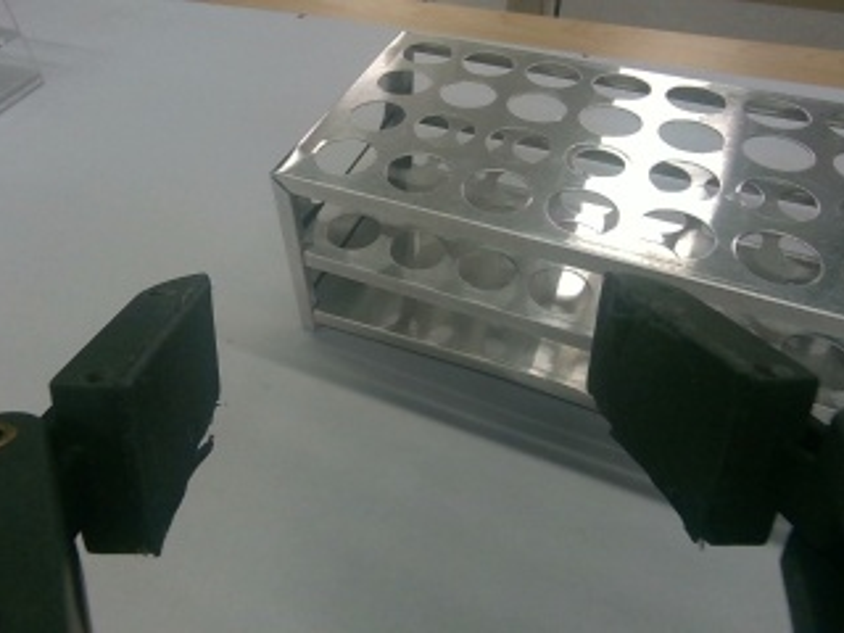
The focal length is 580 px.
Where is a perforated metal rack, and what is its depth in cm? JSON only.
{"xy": [505, 172], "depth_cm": 16.4}
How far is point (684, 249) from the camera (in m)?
0.14
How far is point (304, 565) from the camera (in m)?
0.17
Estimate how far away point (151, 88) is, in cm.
35.8
